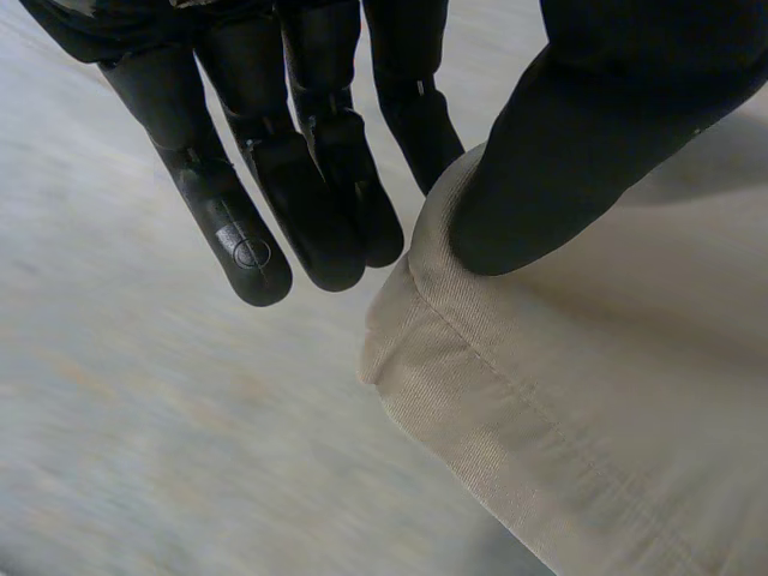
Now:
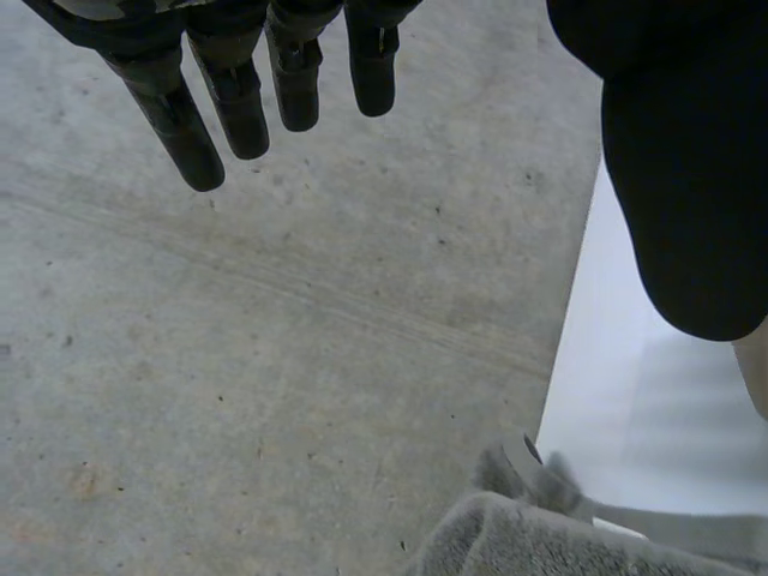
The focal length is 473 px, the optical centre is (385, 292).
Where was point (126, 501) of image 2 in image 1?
[278, 409]
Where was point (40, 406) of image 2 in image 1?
[221, 322]
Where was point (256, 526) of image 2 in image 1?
[373, 450]
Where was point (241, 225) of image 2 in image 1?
[397, 207]
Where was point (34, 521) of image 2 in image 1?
[210, 408]
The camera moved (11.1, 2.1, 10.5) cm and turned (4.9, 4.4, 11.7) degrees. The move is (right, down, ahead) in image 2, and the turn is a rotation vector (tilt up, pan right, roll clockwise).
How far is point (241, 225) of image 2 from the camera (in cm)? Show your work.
Same point in image 1: (397, 207)
Lens distortion: small
With the camera's turn undone = (397, 207) rotated by (-4.9, -4.4, -11.7) degrees = (348, 251)
Disparity in x = 348 − 241 = 107 px
Pixels from centre = 348 − 385 = -37 px
Depth = (focal length × move right − pixels from centre × move ahead) ÷ disparity = (473 × 11.1 − (-37) × 10.5) ÷ 107 = (5250.3 − (-388.5)) ÷ 107 = 5638.8 ÷ 107 = 52.7 cm
